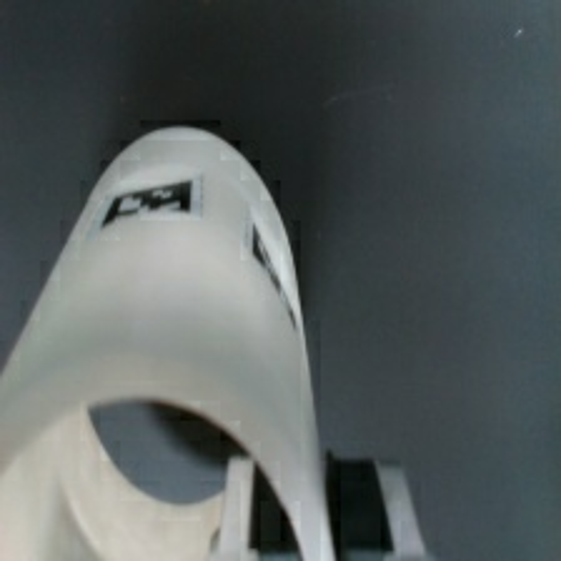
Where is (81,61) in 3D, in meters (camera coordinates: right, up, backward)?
(-0.078, 0.046, -0.152)

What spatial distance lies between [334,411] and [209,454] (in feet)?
0.176

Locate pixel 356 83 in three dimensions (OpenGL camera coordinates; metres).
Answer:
(0.027, 0.041, -0.149)

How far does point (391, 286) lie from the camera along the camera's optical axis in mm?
158

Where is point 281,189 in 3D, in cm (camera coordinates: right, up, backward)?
(-0.1, 1.9, -15.5)

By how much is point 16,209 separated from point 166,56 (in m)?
0.071

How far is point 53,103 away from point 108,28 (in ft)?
0.091

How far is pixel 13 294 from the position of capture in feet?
0.536

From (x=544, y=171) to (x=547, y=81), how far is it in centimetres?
1.9

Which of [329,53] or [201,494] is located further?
[201,494]

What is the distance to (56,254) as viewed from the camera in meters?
0.161

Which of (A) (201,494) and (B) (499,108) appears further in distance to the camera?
(A) (201,494)

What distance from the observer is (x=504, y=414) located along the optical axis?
16.2 cm

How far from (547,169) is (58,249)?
0.192 meters

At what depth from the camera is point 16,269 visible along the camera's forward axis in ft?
0.532

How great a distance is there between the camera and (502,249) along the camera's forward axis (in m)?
0.155

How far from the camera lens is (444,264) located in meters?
0.156

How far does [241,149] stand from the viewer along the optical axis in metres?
0.153

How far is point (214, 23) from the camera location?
14.8 cm

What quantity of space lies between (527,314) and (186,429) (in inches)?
5.52
